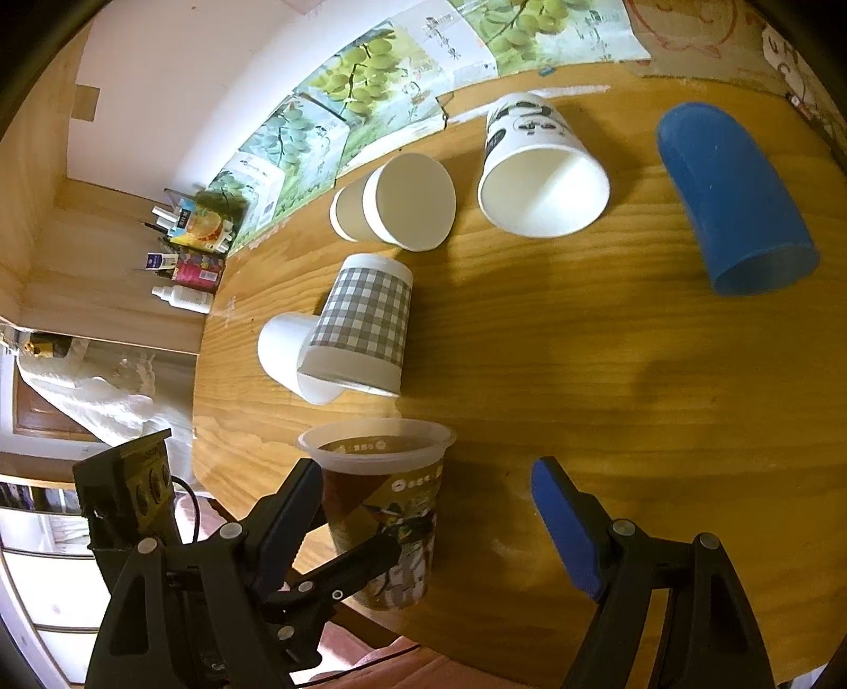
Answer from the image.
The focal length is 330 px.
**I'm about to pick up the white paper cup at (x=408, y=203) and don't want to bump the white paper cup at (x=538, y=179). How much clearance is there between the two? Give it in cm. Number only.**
4.8

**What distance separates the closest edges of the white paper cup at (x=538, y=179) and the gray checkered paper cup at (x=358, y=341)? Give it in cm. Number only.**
6.4

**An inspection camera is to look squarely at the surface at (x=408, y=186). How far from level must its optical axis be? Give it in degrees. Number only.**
8

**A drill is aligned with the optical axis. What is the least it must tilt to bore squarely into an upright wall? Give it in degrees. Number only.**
53

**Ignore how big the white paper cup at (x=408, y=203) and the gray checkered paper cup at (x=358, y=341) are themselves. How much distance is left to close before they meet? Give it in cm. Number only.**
1.0

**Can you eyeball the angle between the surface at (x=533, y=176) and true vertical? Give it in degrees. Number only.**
2

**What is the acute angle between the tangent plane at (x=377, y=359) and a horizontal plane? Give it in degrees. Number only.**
72

